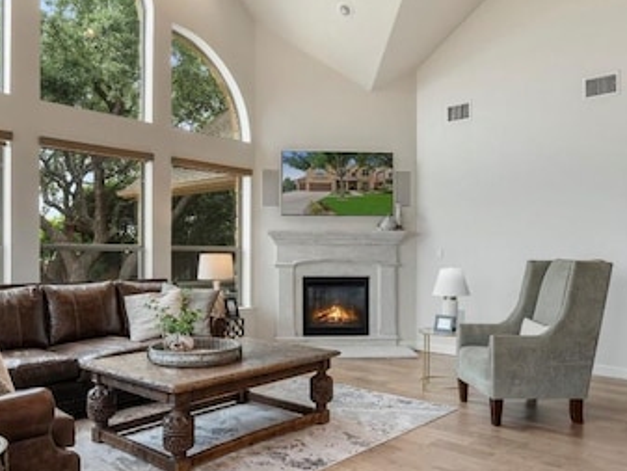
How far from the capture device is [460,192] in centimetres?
627

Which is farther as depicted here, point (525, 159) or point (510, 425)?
point (525, 159)

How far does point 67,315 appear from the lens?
174 inches

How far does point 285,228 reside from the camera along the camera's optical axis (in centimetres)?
676

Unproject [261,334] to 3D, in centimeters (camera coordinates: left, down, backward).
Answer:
(64, 122, -668)

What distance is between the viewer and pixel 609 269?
384 centimetres

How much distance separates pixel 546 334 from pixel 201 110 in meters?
4.57

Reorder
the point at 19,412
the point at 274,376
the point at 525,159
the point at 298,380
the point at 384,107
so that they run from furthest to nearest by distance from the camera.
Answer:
the point at 384,107 → the point at 525,159 → the point at 298,380 → the point at 274,376 → the point at 19,412

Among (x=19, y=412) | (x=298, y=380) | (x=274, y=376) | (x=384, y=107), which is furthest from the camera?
(x=384, y=107)

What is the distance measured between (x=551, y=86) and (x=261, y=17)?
3583 mm

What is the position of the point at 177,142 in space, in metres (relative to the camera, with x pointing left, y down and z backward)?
(1.50, -1.02, -6.08)

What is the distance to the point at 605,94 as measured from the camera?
17.2 ft

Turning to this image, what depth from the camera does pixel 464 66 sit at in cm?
629

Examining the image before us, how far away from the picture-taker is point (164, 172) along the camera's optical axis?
5942mm

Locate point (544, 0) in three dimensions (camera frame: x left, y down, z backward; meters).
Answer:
(-2.35, -2.38, -5.67)

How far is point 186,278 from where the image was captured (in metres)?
6.33

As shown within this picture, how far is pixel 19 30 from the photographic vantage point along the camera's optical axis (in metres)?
4.83

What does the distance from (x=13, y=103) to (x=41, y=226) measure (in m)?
1.09

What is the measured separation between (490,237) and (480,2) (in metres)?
2.59

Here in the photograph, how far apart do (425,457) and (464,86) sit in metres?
4.47

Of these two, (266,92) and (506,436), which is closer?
(506,436)

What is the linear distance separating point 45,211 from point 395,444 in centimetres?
377

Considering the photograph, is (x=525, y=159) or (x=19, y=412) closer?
(x=19, y=412)
